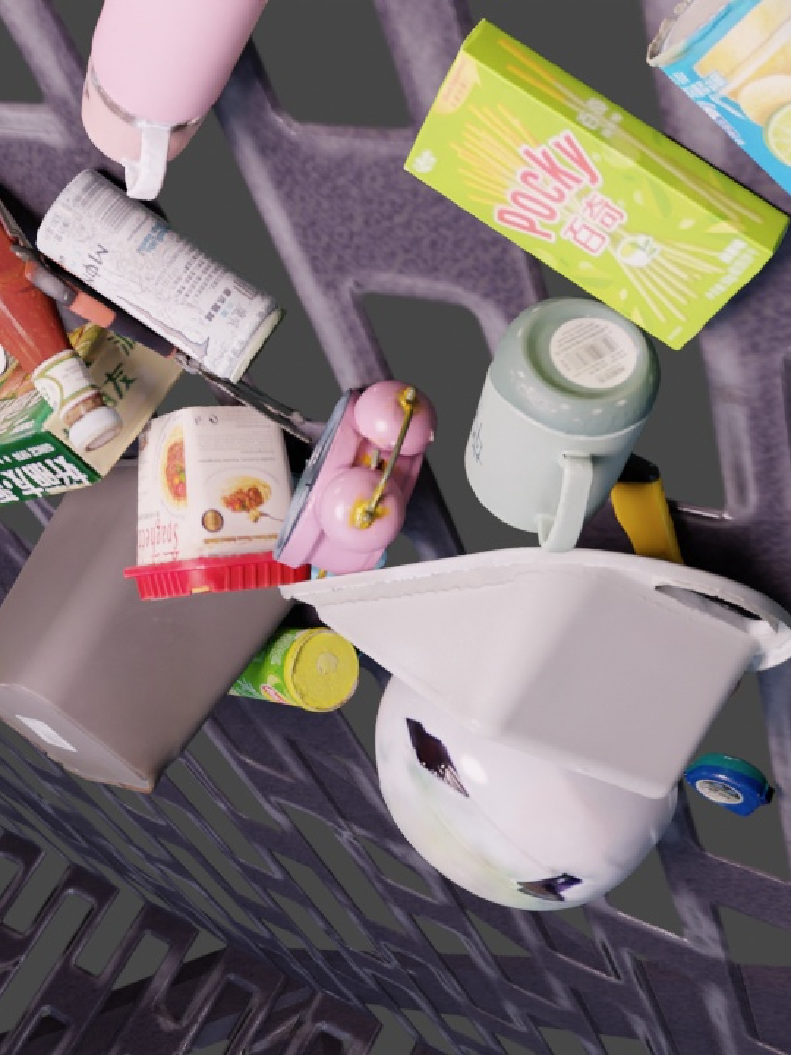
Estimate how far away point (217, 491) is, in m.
0.866
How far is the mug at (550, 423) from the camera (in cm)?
67.6
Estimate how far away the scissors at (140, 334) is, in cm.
86.3
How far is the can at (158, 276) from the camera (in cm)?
80.5
